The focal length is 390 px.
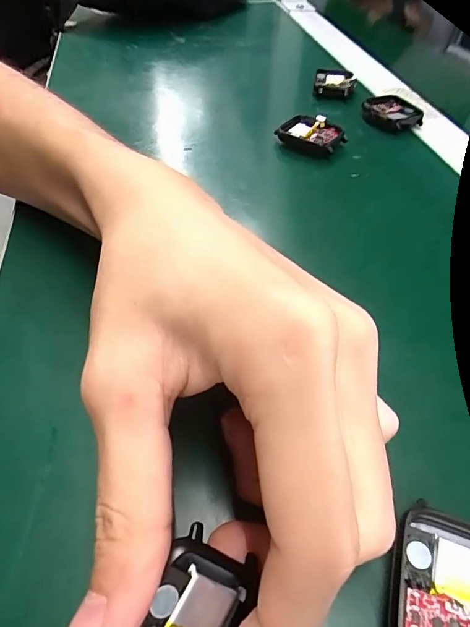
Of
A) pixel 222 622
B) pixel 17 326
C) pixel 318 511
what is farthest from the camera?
pixel 17 326

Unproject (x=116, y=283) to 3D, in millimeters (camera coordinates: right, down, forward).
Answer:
(-36, -9, 119)

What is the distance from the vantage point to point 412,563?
0.387 feet

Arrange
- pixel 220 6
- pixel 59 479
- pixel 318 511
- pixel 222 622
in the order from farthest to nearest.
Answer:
1. pixel 220 6
2. pixel 59 479
3. pixel 222 622
4. pixel 318 511

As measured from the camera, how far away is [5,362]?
0.173m

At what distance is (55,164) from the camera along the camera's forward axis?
0.172 meters

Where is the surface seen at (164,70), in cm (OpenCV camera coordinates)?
(-7.4, -25.2, 40.5)

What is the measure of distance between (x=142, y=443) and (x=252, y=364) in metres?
0.039

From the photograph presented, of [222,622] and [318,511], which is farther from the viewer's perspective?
[222,622]

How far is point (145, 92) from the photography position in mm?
369

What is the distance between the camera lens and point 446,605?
0.113 m

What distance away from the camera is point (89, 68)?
0.443 meters

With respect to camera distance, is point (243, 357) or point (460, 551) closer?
point (243, 357)

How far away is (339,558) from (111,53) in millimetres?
525

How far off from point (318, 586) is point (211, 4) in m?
0.613

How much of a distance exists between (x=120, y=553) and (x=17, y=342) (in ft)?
0.401

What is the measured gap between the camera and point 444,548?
0.398ft

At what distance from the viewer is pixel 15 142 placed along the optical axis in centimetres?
19.4

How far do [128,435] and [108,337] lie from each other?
0.028 metres

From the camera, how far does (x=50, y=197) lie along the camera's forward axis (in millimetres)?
190

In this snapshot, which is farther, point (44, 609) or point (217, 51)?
point (217, 51)

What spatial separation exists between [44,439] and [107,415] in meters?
0.064

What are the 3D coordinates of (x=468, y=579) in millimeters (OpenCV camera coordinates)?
(70, 80, 117)
